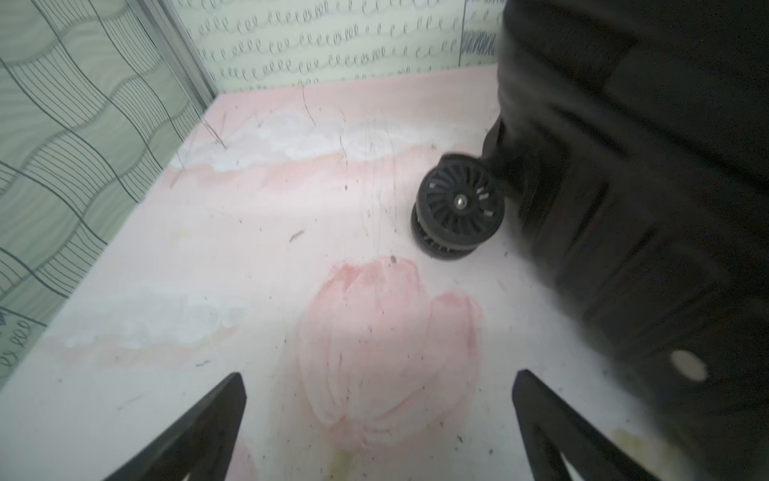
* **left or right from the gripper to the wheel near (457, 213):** Right
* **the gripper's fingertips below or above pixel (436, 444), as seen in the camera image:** Above
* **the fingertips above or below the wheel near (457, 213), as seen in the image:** Below
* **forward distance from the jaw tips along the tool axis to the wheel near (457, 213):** 8.3 cm
